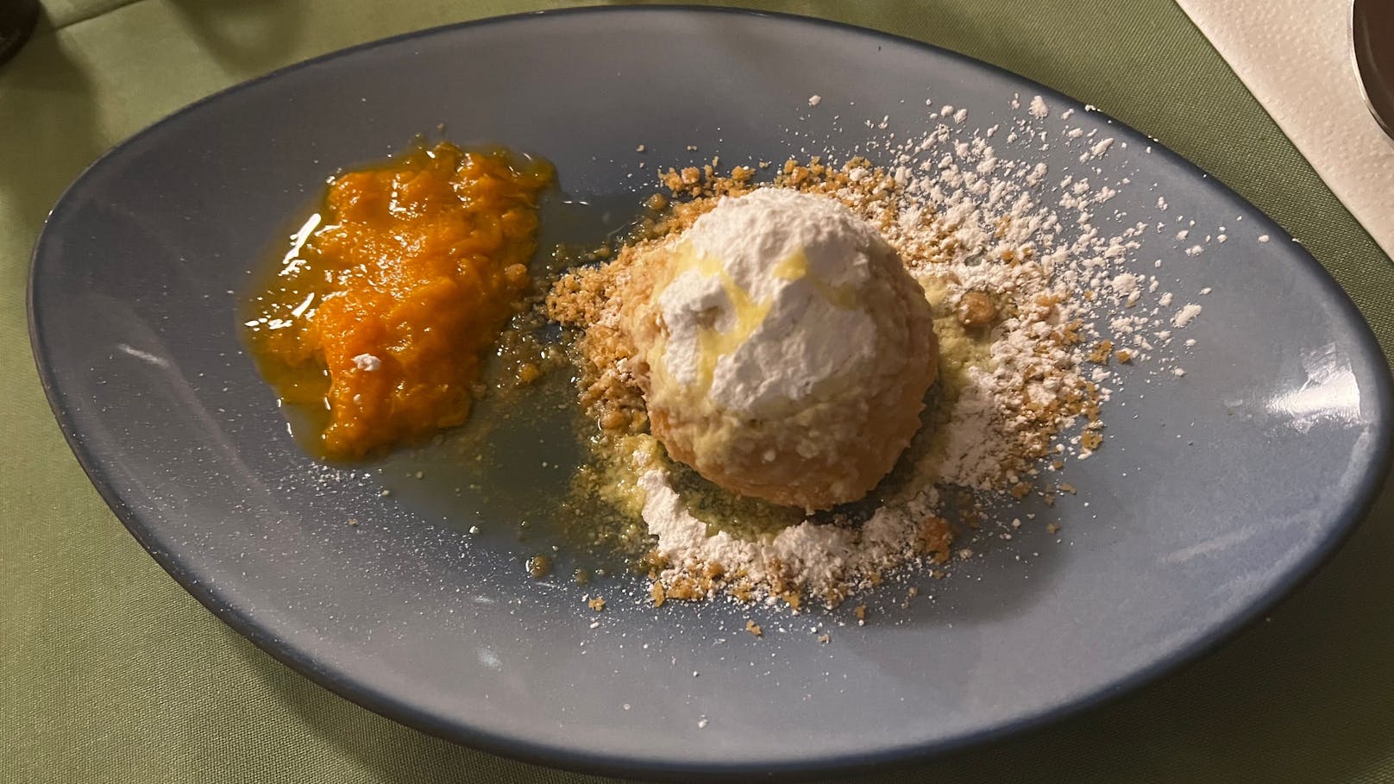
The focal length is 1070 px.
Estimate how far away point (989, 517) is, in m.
0.201
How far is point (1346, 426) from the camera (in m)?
0.186
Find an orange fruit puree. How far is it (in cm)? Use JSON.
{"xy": [398, 293], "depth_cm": 23.1}
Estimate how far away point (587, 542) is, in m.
0.212
